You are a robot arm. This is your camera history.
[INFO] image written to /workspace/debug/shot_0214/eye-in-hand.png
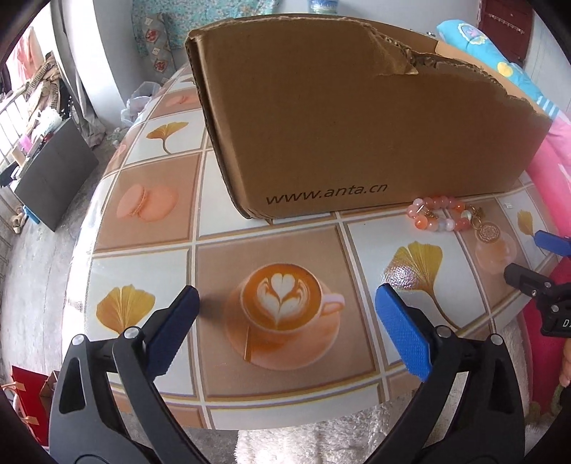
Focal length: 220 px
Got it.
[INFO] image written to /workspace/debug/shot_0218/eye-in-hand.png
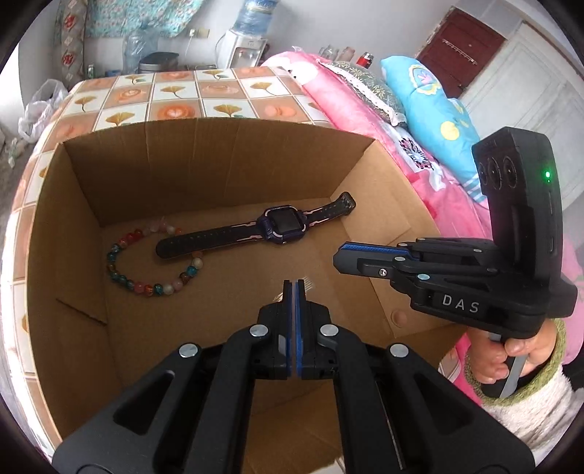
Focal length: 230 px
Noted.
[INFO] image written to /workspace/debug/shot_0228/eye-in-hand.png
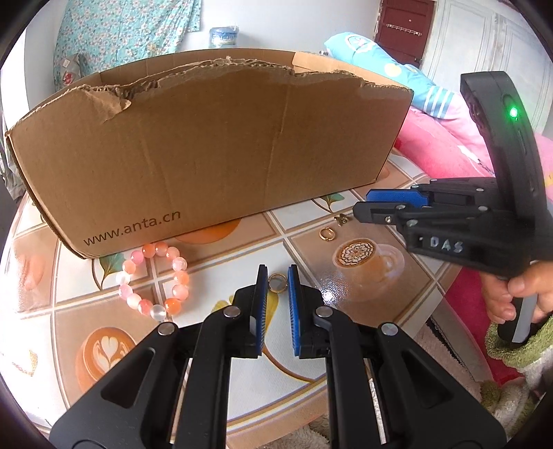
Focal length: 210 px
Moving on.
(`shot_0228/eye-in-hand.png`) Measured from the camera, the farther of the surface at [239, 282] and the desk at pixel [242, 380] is the surface at [239, 282].
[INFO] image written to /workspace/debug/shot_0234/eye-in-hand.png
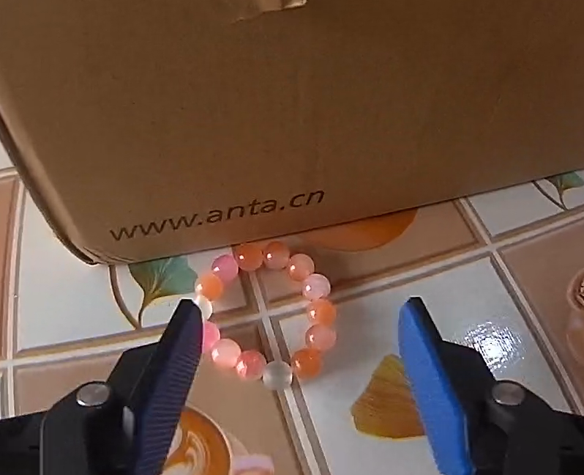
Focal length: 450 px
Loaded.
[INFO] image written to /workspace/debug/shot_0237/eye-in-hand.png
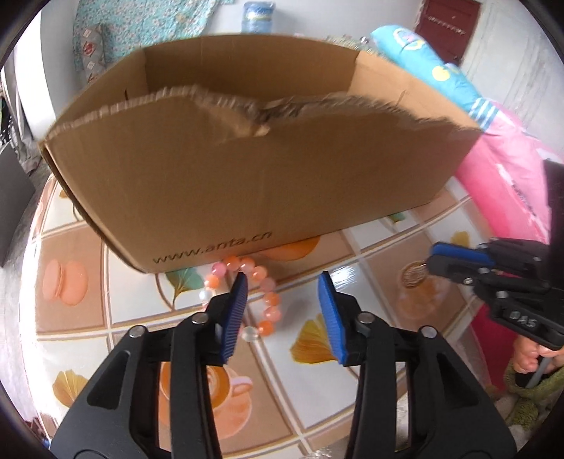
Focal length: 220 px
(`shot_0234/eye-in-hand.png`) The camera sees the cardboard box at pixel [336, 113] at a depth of 12.7 centimetres.
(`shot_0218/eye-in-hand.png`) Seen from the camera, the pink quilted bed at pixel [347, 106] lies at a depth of 43.1 centimetres.
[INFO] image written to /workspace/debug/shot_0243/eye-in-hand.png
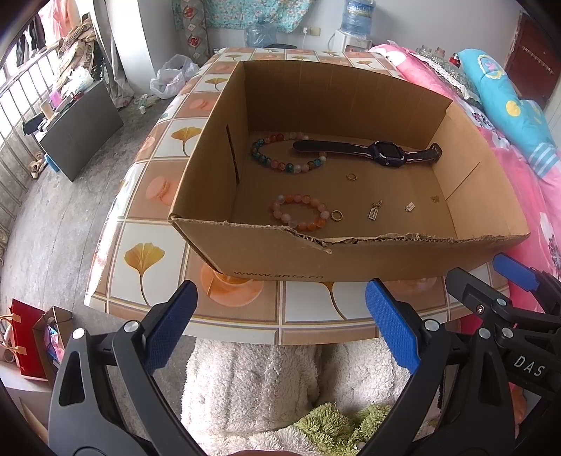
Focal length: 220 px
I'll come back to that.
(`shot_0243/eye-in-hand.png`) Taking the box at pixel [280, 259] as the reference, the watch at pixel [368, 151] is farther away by 13.3 centimetres.
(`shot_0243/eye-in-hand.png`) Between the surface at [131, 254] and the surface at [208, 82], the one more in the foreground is the surface at [131, 254].
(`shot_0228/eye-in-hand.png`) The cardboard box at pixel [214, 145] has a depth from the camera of 10.5 centimetres.
